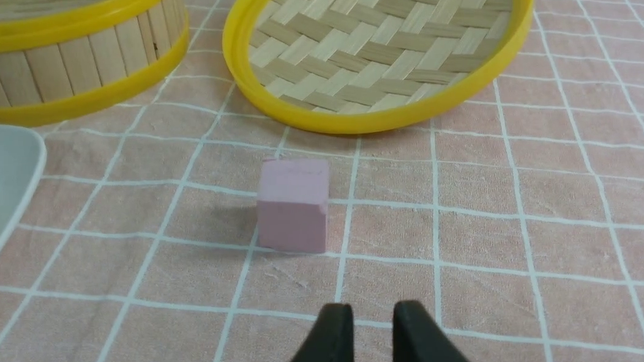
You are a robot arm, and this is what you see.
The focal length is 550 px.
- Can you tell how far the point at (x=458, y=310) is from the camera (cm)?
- approx. 26 centimeters
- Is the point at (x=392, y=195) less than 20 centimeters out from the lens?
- no
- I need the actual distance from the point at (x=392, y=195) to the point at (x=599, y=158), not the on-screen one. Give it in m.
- approx. 0.14 meters
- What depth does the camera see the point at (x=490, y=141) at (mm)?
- approx. 356 millimeters
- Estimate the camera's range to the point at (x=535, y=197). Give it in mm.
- approx. 315 millimeters
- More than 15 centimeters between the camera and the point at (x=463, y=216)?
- yes
